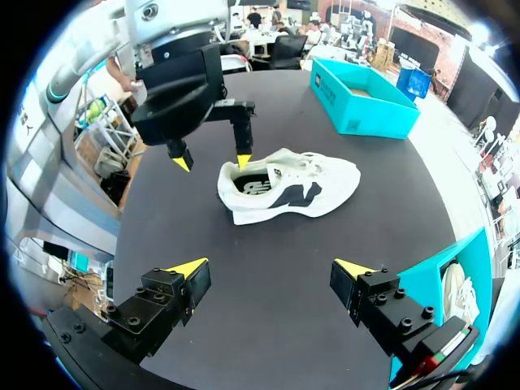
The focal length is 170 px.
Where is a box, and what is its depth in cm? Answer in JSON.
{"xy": [385, 113], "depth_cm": 37.3}
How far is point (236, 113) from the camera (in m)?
0.17
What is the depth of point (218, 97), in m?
0.15
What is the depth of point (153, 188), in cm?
38.3
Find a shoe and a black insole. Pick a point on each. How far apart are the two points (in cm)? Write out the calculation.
Shoe: at (309, 184), depth ≈ 28.7 cm
Black insole: at (252, 184), depth ≈ 32.4 cm
Offset across the image ≈ 10.2 cm
Depth offset = 32.4 − 28.7 = 3.7 cm
Straight-line distance = √(offset across the image² + depth offset²) = √(10.2² + 3.7²) = 10.9 cm
